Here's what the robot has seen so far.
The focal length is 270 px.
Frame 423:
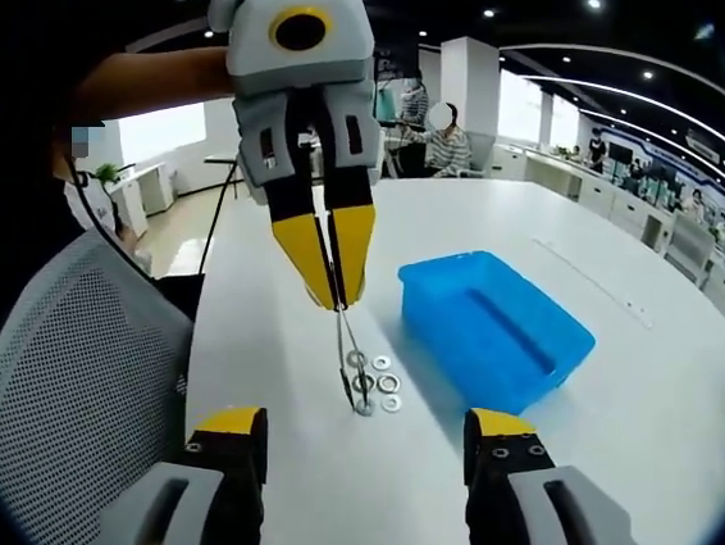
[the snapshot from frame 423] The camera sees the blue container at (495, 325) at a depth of 25.8 centimeters.
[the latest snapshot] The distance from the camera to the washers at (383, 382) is 20.6 centimeters.
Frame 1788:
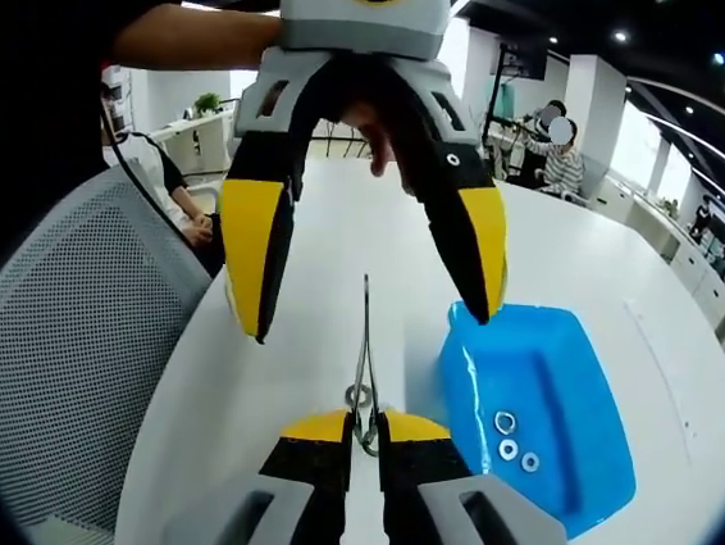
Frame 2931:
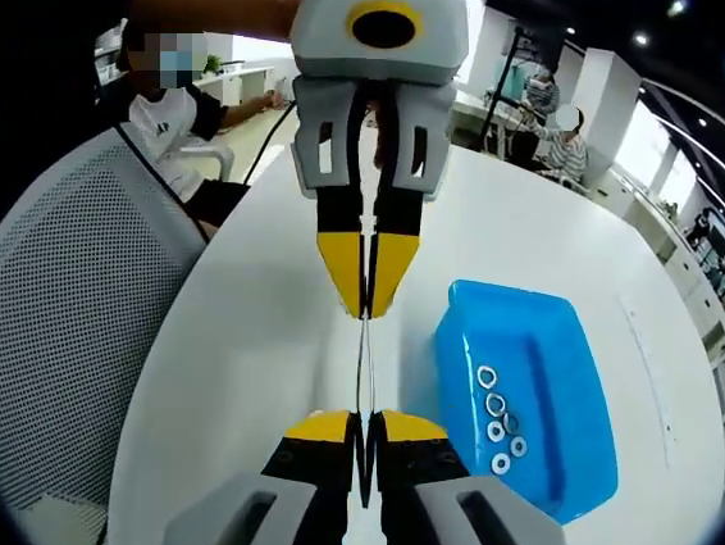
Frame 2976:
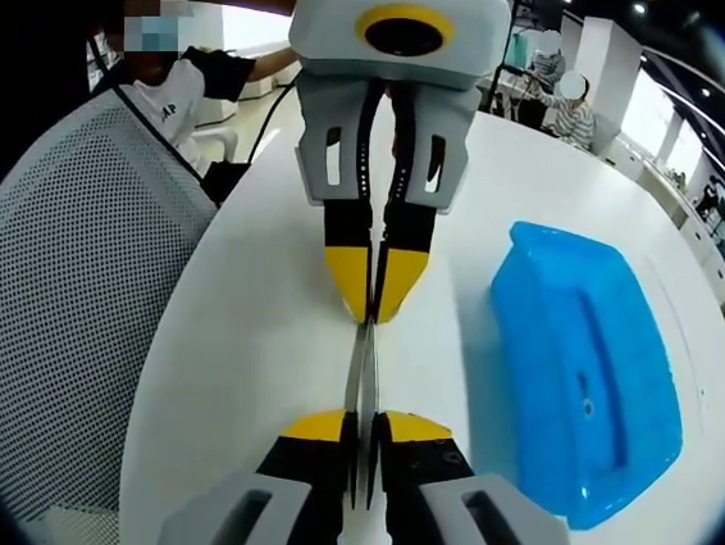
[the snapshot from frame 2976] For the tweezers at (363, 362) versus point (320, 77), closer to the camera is point (320, 77).
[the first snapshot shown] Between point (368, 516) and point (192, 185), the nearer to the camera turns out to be point (368, 516).
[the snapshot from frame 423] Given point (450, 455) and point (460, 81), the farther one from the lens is point (460, 81).
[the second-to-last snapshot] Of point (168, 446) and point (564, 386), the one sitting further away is point (564, 386).
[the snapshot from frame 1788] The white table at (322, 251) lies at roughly 30.8 centimeters from the camera.
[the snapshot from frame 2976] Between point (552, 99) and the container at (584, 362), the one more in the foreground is the container at (584, 362).
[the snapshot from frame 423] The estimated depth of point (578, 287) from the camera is 32.1 centimeters.
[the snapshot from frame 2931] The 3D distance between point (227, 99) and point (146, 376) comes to 342.2 centimeters.
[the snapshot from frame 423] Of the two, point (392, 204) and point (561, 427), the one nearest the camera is point (561, 427).
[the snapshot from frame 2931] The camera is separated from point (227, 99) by 241.4 centimeters.
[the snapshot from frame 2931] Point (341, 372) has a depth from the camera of 17.6 centimeters.
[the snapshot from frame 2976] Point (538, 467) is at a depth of 8.2 centimeters.
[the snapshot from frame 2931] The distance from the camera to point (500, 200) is 41.6 centimeters.
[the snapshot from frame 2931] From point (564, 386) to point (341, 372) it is 17.9 centimeters.
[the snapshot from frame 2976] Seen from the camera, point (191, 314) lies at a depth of 14.8 centimeters.
